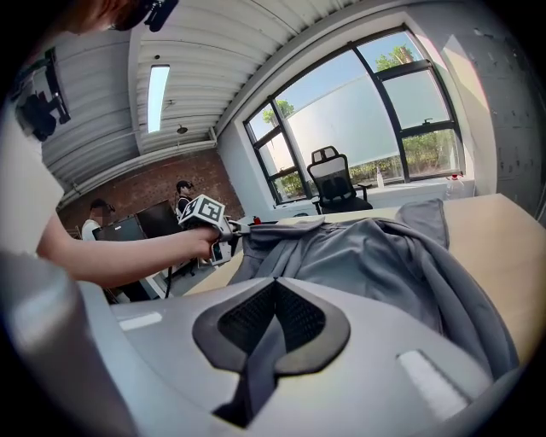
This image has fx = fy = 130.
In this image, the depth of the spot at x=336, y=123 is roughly 1.56 meters.
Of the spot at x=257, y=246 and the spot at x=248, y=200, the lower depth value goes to the spot at x=257, y=246.
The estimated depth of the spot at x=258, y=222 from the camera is 2.47 meters.
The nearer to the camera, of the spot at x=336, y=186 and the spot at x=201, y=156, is the spot at x=336, y=186.
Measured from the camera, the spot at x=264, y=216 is 3.02 meters away.
